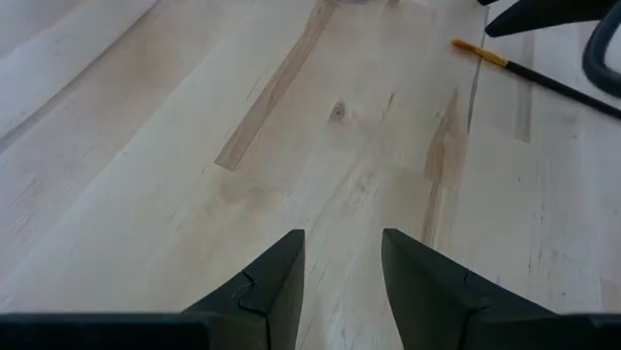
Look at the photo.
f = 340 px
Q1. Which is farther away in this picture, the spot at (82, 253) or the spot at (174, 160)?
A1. The spot at (174, 160).

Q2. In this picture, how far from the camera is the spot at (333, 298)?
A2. Around 15 cm.

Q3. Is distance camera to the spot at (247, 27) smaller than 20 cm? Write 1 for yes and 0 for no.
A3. 0

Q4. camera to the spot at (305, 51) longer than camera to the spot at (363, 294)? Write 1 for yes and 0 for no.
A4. 1

